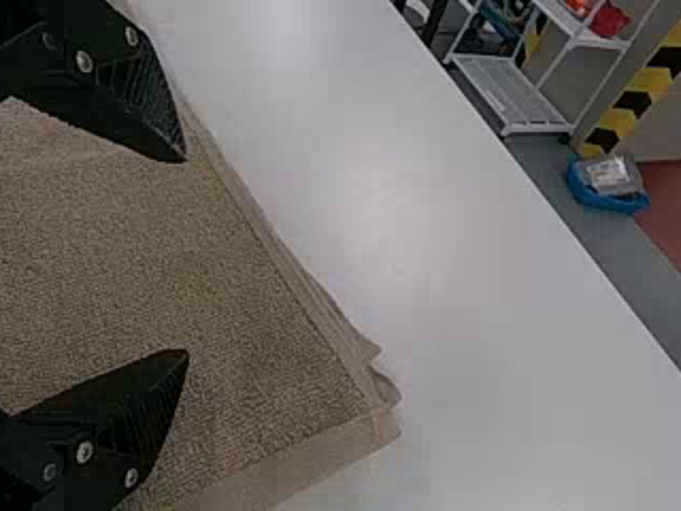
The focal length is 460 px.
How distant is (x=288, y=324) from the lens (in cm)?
22.0

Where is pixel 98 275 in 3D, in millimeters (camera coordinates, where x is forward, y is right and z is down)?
(212, -109, 9)

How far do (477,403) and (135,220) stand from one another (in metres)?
0.199

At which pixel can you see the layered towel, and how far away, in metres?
(158, 267), 0.223 metres

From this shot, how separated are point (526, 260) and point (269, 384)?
204mm

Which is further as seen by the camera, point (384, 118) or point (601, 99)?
point (601, 99)

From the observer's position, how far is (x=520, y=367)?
25.8 centimetres

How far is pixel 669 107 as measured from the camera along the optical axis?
6.219 ft

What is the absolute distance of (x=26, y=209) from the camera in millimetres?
223

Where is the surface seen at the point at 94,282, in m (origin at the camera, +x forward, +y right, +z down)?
(0.210, -0.109, 0.012)

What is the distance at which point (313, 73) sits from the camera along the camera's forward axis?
393 mm

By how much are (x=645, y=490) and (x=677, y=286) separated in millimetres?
1823

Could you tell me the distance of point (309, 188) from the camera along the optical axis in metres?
0.306

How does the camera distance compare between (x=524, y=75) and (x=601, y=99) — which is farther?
(x=524, y=75)

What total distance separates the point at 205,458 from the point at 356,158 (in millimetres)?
228

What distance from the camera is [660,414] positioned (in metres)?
0.261

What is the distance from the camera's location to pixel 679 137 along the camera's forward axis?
212.0cm

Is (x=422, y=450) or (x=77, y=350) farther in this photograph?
(x=422, y=450)
